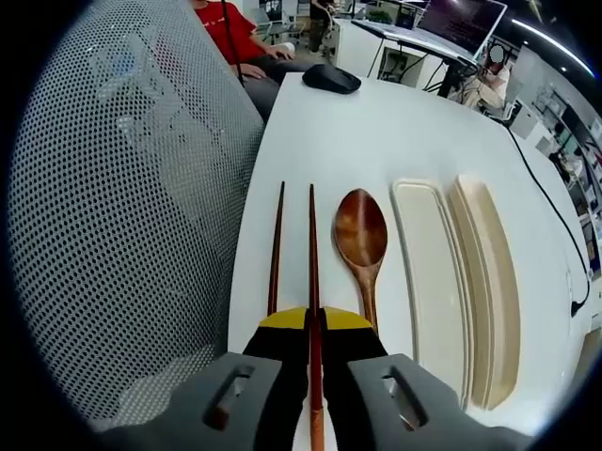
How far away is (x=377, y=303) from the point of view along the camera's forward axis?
0.126m

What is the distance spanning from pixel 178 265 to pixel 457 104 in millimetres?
578

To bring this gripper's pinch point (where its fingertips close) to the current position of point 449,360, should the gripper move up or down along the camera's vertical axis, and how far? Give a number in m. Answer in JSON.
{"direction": "down", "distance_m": 0.056}

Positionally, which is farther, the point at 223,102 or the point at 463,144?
the point at 463,144

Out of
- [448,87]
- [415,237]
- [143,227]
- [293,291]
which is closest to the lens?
[143,227]

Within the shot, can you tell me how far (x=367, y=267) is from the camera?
13.2cm

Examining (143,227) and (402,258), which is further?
(402,258)

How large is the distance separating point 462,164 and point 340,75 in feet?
0.758

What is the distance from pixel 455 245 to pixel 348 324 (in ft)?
0.428

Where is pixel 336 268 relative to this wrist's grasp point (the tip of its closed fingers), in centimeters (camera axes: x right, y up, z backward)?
(0.7, 2.1, -1.1)

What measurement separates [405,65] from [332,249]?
8.509ft

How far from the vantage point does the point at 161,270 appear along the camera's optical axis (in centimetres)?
9.5

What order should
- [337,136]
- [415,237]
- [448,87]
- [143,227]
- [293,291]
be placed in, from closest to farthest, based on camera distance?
[143,227] → [293,291] → [415,237] → [337,136] → [448,87]

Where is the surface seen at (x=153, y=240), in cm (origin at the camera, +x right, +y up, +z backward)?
(-9.6, -1.2, -9.4)

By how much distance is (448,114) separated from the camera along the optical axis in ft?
0.913

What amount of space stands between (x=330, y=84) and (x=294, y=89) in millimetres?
59

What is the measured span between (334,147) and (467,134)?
0.267 metres

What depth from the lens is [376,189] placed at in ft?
0.573

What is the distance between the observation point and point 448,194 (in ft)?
0.578

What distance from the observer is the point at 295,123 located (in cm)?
22.2

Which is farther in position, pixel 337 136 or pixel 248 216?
pixel 337 136

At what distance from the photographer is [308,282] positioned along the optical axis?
0.438 ft

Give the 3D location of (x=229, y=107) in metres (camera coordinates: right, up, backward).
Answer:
(-0.080, 0.111, -0.163)

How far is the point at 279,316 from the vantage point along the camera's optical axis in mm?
97

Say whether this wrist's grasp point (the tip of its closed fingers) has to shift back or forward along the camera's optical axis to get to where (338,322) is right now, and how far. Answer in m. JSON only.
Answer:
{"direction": "back", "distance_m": 0.036}

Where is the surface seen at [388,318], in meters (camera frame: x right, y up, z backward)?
(0.055, -0.069, -0.121)

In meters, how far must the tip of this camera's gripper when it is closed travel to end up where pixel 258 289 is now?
0.048
